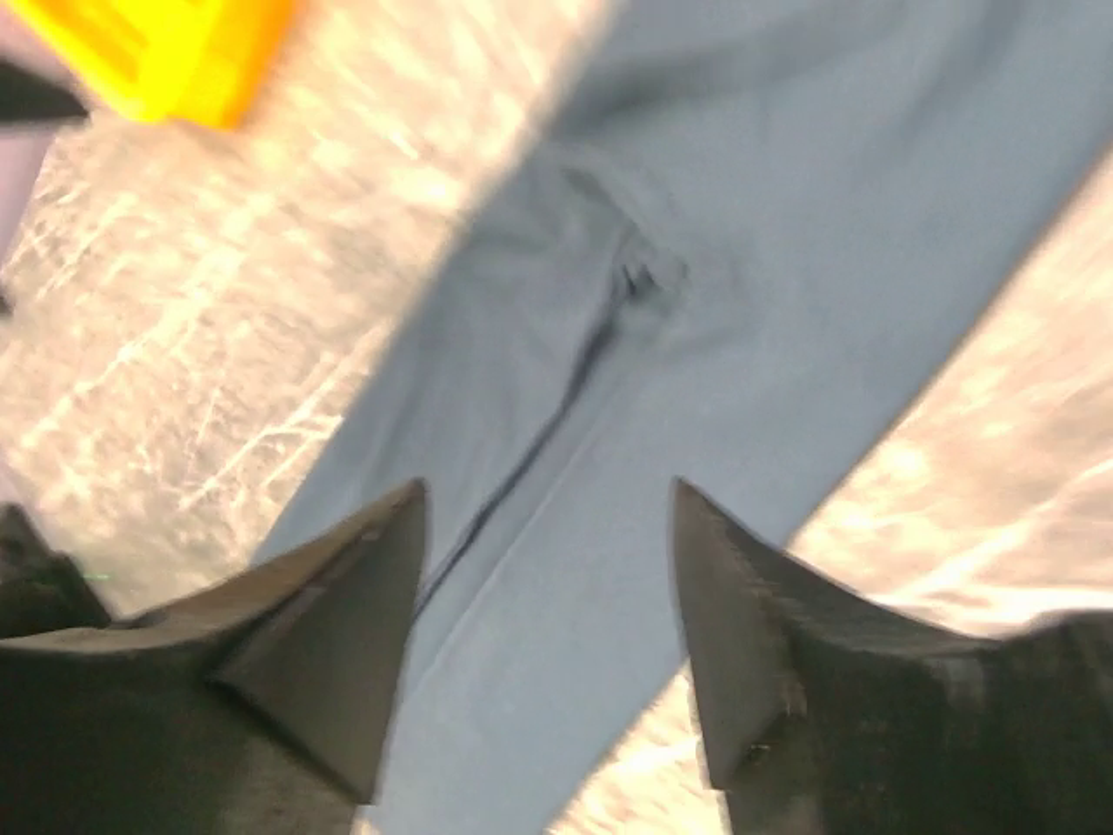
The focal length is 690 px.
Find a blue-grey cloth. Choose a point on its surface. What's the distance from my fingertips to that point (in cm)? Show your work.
Where the fingertips would meet: at (546, 499), depth ≈ 14.9 cm
Blue-grey cloth: at (774, 200), depth ≈ 32.1 cm
Forward = object depth − fingertip depth = 32.1 − 14.9 = 17.2 cm
Right of the fingertips ≈ 10.2 cm
Down from the fingertips ≈ -11.9 cm
Straight-line distance = √(forward² + right² + down²) = √(17.2² + 10.2² + (-11.9)²) = 23.3 cm
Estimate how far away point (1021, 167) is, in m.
0.280
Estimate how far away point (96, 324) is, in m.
0.542
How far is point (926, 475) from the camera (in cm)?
29.7
